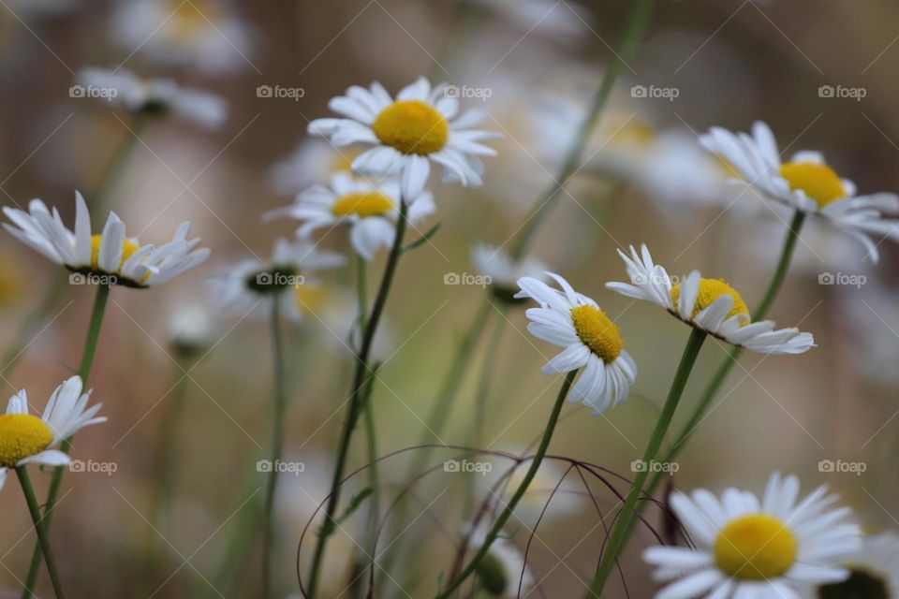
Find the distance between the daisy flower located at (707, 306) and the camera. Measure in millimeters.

about 254 millimeters

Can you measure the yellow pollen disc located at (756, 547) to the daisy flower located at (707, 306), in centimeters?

about 5.1 centimeters

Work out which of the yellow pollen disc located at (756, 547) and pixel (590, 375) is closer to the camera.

the yellow pollen disc located at (756, 547)

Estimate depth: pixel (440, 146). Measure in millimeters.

about 315 millimeters

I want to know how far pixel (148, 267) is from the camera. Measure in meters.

about 0.270 meters

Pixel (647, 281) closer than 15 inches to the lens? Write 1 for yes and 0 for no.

1

